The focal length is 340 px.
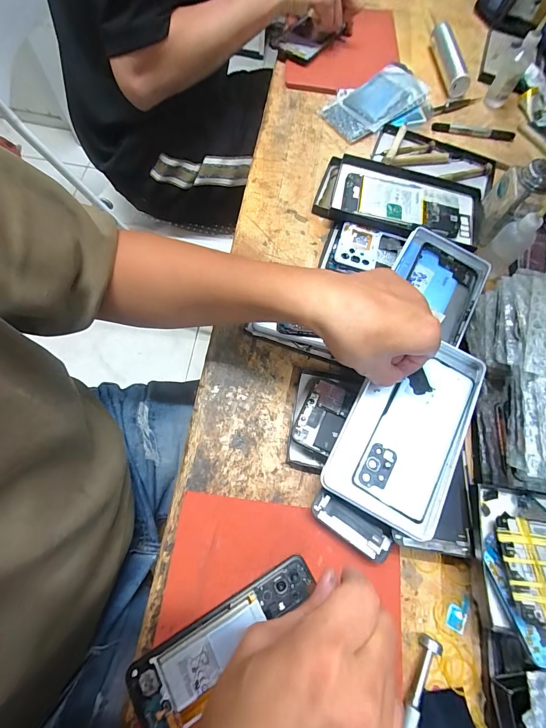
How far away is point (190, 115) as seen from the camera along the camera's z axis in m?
0.530

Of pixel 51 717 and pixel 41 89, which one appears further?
pixel 41 89

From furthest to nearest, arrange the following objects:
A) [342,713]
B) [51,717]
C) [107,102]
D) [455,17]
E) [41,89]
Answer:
[41,89], [455,17], [107,102], [51,717], [342,713]

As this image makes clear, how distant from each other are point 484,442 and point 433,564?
12.6cm

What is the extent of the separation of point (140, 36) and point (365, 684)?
0.646 m

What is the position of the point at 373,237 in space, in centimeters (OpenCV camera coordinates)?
(12.5, -15.7, 41.6)

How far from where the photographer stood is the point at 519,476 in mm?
282

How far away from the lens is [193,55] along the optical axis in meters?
0.454

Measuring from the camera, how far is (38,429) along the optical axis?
0.273 m

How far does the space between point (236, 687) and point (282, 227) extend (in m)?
0.430

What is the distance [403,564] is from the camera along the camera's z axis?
0.308 metres

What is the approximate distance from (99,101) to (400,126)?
18.17 inches

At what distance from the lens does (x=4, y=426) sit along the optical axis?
0.237 meters

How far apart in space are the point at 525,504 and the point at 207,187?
2.198 ft

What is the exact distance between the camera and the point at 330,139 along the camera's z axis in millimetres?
491

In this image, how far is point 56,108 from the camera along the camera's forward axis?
122.3cm

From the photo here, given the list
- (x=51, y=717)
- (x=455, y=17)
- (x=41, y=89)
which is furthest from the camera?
(x=41, y=89)

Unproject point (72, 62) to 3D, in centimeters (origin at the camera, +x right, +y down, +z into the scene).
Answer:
(-30.0, -45.3, 50.3)

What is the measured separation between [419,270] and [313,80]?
413 millimetres

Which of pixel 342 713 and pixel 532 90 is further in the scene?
pixel 532 90

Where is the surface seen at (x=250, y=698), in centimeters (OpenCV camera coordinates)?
(-1.1, 15.7, 15.7)

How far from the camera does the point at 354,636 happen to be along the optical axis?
0.552ft

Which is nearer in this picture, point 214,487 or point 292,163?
point 214,487
